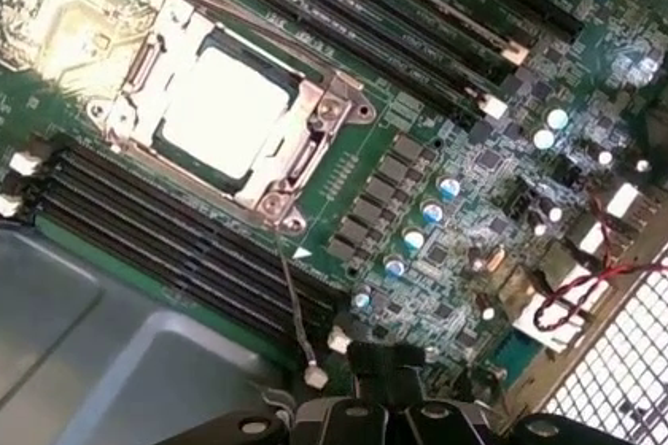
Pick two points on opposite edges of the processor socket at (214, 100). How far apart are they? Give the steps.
True size ≈ 8.4 cm
Edges: (132, 60), (323, 154)
Size in the image = √((323 − 132)² + (154 − 60)²) = 213 px
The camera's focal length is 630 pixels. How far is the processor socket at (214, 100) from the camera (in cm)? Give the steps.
Distance = focal length × true size / size in the image = 630 × 8.4 / 213 = 24.8 cm
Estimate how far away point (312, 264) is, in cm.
27.1
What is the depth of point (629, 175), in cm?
24.8
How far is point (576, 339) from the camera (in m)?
0.242
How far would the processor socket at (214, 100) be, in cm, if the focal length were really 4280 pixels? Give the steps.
Distance = focal length × true size / size in the image = 4280 × 8.4 / 213 = 168.8 cm
